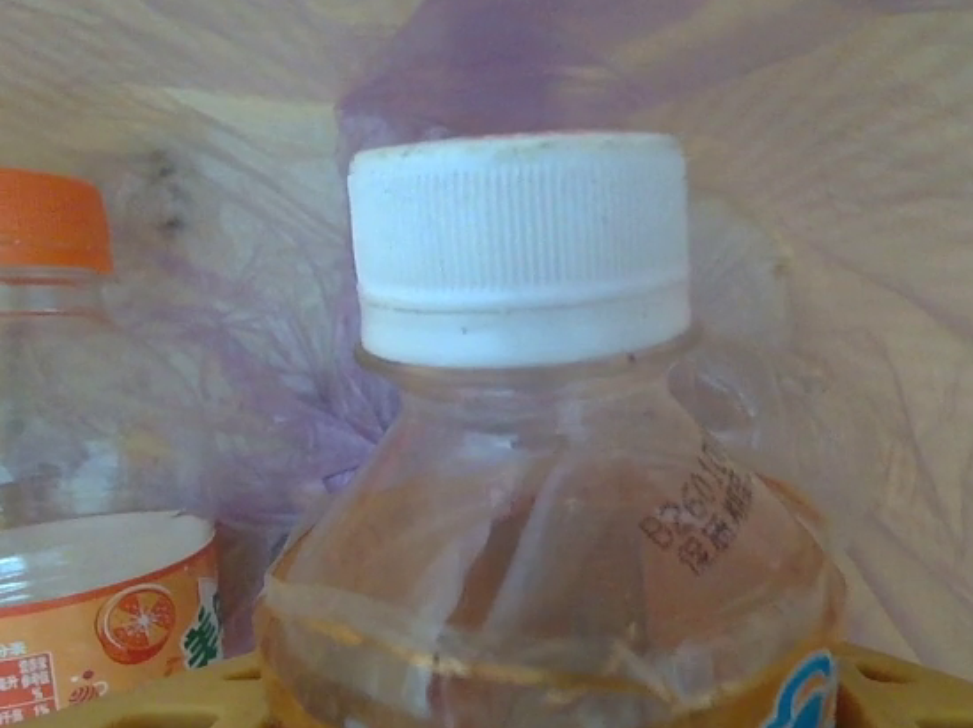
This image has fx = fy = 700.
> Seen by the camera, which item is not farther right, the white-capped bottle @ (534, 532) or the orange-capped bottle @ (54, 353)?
the orange-capped bottle
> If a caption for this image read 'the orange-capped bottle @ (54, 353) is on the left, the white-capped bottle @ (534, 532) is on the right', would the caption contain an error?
no
